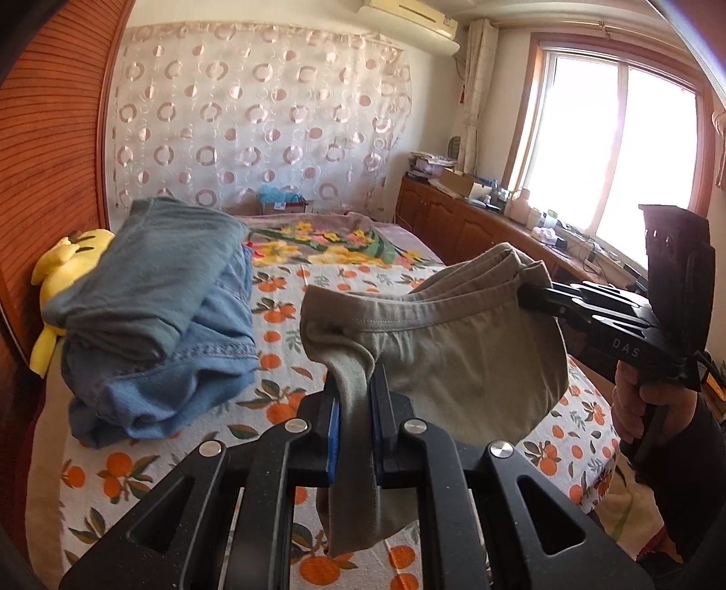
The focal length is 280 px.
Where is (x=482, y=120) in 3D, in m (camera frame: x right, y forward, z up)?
(1.008, 1.732, 1.490)

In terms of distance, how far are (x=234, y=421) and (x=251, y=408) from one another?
0.020 metres

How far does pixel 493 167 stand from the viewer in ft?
5.863

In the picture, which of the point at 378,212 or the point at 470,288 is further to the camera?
the point at 378,212

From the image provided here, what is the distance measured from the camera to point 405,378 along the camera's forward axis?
13.2cm

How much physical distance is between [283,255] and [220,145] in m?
1.216

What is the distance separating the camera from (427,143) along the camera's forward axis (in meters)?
2.053

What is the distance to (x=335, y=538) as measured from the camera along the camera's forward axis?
79 millimetres

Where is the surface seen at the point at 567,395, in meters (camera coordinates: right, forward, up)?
(0.300, 0.300, -0.129)

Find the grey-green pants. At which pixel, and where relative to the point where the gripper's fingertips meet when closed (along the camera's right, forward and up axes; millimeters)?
(454, 363), offset (52, 10, 4)

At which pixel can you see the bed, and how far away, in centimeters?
(282, 327), 31.6 centimeters

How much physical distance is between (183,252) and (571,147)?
2190mm

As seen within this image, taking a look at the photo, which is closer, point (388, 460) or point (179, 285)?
point (388, 460)

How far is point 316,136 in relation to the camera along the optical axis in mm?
1737

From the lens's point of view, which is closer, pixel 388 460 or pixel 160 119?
pixel 388 460

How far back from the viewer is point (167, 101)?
1.155m

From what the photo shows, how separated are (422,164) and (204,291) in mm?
2232

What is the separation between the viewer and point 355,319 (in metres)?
0.125

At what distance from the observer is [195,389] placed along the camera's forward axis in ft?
0.513
